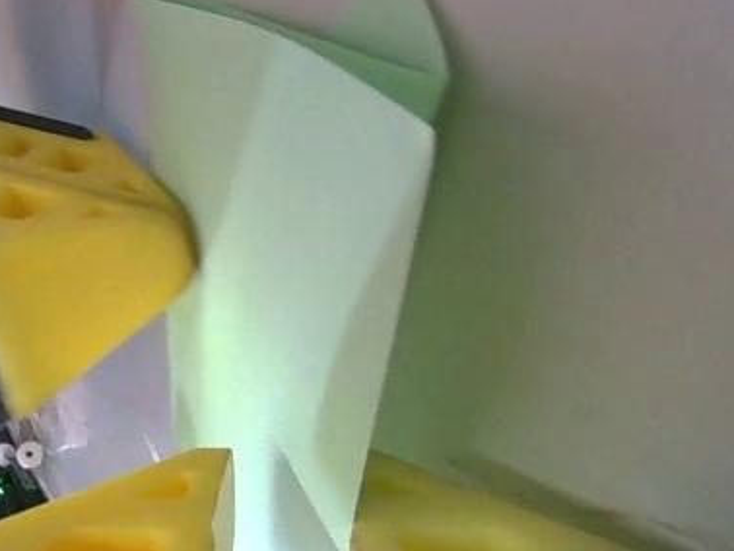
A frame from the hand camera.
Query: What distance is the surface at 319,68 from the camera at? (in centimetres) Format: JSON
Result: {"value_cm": 9.0}
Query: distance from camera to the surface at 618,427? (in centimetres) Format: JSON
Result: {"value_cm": 7.7}
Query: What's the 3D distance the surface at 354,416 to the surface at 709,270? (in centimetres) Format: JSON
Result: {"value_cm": 4.6}
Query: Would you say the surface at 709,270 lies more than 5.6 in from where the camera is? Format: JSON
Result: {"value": false}
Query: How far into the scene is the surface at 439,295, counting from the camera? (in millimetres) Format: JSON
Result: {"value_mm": 92}
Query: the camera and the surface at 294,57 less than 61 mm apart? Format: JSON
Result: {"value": false}
